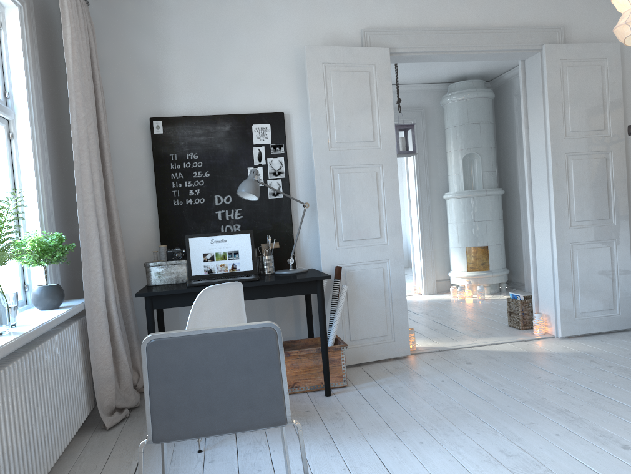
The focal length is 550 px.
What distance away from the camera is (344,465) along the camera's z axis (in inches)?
96.3

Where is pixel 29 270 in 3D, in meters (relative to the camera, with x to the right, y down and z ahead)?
(-1.54, 0.18, 2.98)

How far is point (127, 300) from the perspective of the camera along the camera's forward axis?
11.9 feet

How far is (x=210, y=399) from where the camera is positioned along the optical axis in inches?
67.8

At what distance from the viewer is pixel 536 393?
320 cm

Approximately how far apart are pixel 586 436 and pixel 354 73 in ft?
9.15

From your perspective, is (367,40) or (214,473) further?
(367,40)

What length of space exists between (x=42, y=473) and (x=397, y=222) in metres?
2.81

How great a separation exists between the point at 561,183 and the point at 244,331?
356 cm

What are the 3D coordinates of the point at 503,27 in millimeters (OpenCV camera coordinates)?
(1474, -1639, 4361)

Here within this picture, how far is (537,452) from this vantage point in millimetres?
2442

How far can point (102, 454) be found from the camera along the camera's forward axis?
9.15ft

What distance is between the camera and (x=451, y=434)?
2.70 meters

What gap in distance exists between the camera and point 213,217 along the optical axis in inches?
156

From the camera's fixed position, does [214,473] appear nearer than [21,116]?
Yes

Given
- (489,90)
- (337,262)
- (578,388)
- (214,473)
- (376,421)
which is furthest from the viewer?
(489,90)

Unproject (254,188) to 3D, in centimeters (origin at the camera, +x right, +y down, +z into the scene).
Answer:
(-39, -31, 355)

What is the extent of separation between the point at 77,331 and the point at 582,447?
2.58 metres

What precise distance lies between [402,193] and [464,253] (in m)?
4.65

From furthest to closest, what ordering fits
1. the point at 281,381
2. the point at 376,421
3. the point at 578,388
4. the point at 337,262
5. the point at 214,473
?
the point at 337,262
the point at 578,388
the point at 376,421
the point at 214,473
the point at 281,381

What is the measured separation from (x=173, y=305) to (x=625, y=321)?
3.62 metres

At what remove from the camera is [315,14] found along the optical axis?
163 inches
